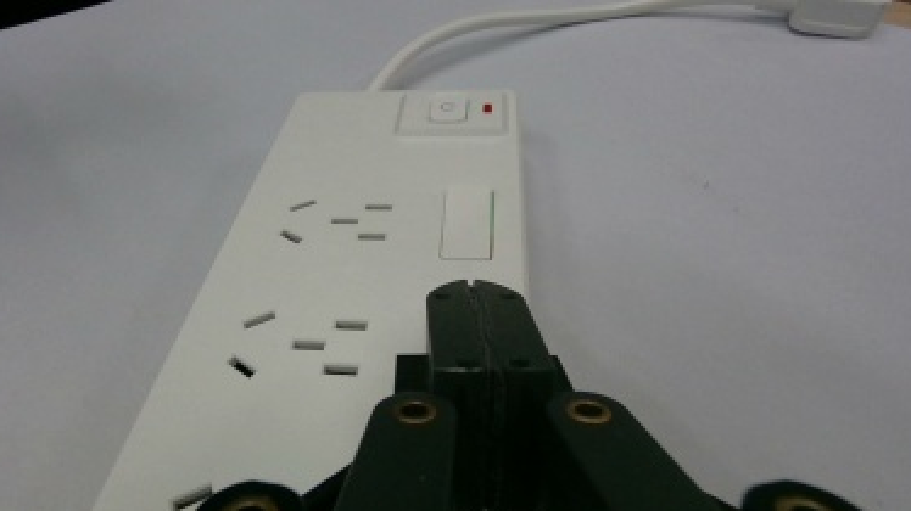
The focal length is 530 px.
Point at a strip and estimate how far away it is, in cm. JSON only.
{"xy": [325, 281], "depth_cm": 13.7}
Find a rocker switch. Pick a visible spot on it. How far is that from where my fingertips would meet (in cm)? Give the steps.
Where the fingertips would meet: pixel (467, 322), depth ≈ 11.2 cm
Rocker switch: pixel (468, 222), depth ≈ 14.7 cm
Forward = object depth - fingertip depth = 14.7 - 11.2 = 3.5 cm
Right of the fingertips ≈ 0.3 cm
Down from the fingertips ≈ -2.6 cm
Total distance = √(forward² + right² + down²) = √(3.5² + 0.3² + (-2.6)²) = 4.4 cm
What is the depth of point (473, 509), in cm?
7.7
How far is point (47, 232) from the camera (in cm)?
19.8
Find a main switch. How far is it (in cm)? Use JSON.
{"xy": [454, 113], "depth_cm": 18.3}
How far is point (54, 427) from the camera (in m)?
0.14
